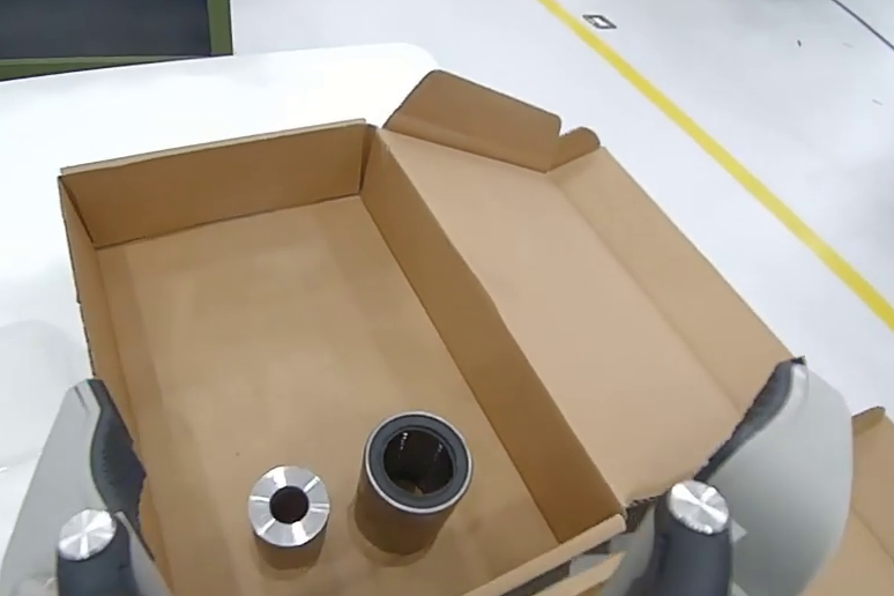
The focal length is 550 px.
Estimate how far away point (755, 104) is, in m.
1.833
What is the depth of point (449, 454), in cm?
26.5
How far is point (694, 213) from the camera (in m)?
1.432
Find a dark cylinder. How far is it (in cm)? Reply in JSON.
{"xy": [417, 461], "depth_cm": 28.2}
